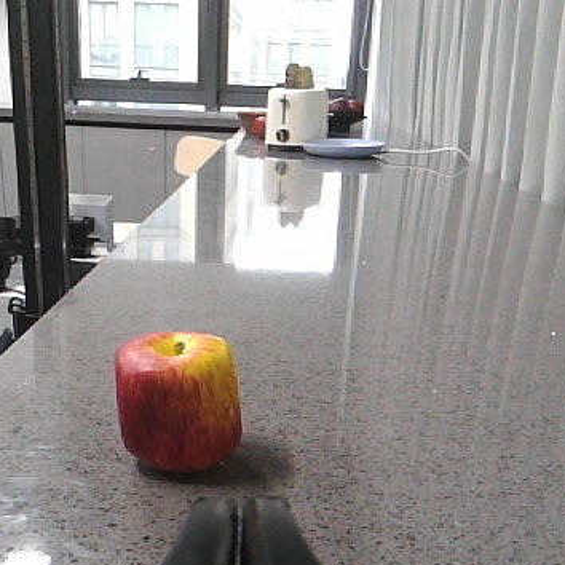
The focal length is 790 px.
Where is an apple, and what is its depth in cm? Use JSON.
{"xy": [176, 382], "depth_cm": 38.7}
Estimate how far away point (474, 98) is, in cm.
217.1
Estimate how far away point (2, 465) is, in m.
0.41
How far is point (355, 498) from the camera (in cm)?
39.1
